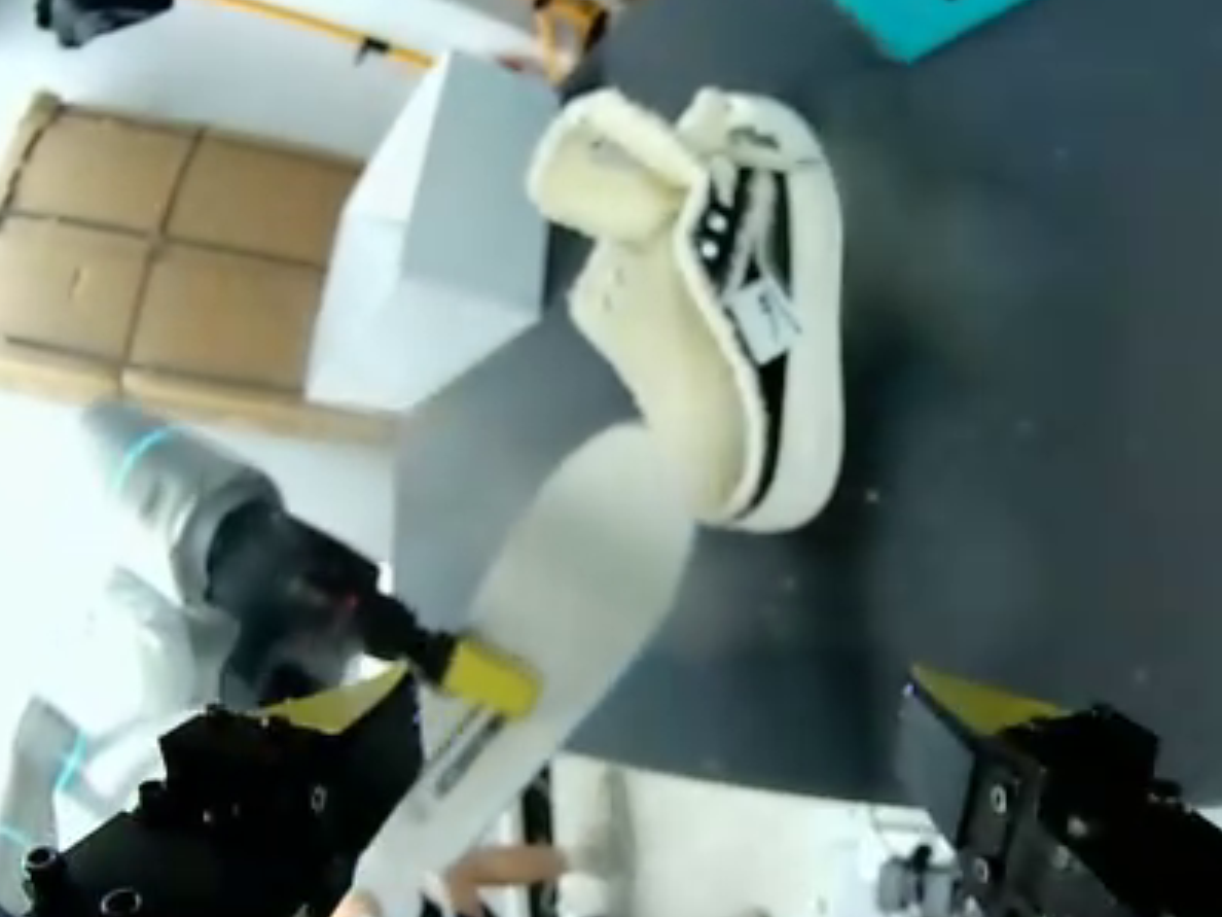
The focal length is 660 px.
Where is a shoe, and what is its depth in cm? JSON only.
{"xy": [705, 294], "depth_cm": 27.5}
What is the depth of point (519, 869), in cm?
136.0
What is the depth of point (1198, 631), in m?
0.173
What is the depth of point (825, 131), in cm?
34.9
